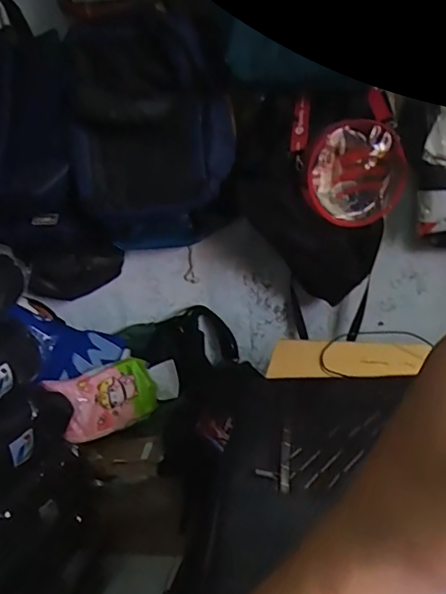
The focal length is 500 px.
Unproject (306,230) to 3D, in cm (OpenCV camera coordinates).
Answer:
(17.8, -14.1, 106.3)

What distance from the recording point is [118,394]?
124.1cm

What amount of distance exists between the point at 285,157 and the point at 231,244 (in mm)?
330

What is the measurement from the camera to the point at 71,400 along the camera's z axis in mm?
1146

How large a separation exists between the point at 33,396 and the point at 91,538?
39.1 centimetres

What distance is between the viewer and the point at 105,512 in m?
1.233

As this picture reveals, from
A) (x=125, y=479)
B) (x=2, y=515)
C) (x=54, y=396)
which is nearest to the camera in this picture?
(x=2, y=515)

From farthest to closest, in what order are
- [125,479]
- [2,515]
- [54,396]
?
[125,479] → [54,396] → [2,515]

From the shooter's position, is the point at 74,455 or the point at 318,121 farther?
the point at 74,455

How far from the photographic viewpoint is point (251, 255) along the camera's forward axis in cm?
130.8

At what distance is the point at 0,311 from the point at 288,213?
0.618 metres

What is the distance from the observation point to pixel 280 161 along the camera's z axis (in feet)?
3.327

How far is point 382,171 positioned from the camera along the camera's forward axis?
41.70 inches

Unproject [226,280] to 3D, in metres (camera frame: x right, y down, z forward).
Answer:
(0.011, -0.047, 1.390)

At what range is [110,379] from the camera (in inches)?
49.08

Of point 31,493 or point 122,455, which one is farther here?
point 122,455

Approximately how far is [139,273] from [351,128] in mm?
672

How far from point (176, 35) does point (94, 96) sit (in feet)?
0.682

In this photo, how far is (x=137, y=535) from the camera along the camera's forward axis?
127.6 centimetres

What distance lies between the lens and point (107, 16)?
1015mm

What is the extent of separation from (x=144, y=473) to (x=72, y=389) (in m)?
0.281

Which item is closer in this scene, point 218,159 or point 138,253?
point 218,159

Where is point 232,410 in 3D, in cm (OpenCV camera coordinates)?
(2.4, 30.3, 134.7)
